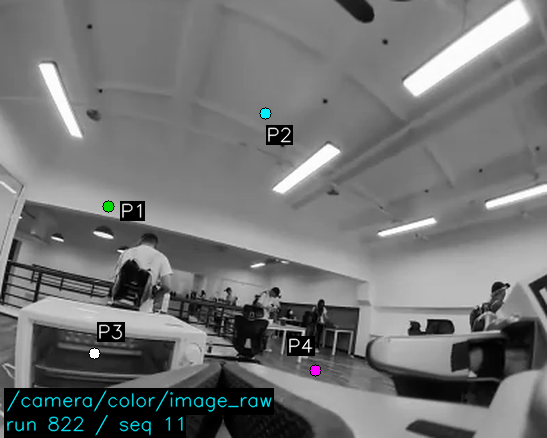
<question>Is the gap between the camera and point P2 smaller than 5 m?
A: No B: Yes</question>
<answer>B</answer>
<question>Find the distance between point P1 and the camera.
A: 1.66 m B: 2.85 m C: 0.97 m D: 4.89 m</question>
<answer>B</answer>
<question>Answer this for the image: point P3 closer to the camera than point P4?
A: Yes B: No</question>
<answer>A</answer>
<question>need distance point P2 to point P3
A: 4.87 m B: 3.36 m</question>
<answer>B</answer>
